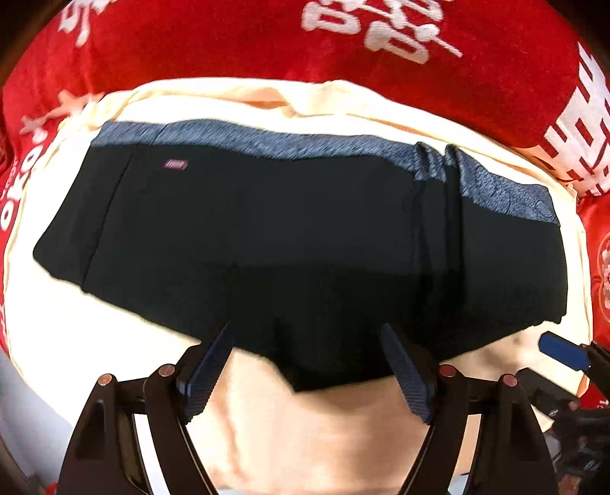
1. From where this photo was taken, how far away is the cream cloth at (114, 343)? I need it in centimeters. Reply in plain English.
The cream cloth at (114, 343) lies at roughly 15.0 cm from the camera.
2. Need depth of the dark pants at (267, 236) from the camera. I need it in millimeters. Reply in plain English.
In camera coordinates, the dark pants at (267, 236) has a depth of 174 mm.
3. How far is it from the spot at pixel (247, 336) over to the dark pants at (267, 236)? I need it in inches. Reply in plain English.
From the spot at pixel (247, 336) to the dark pants at (267, 236) it is 2.9 in.
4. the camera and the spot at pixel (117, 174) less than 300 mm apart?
Yes.
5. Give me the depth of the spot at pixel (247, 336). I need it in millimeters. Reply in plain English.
The z-distance from the camera to the spot at pixel (247, 336) is 154 mm.
